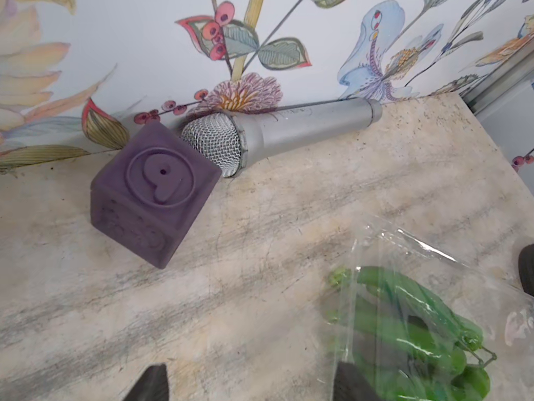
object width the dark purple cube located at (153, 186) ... 55 millimeters
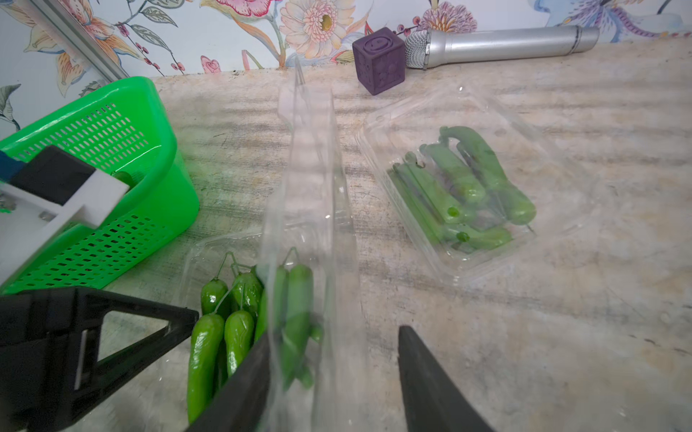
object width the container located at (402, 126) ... 189 millimeters
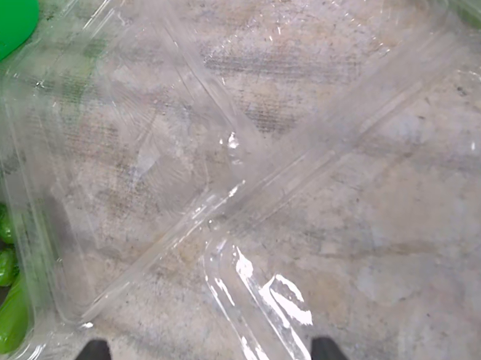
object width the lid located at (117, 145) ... 178 millimeters
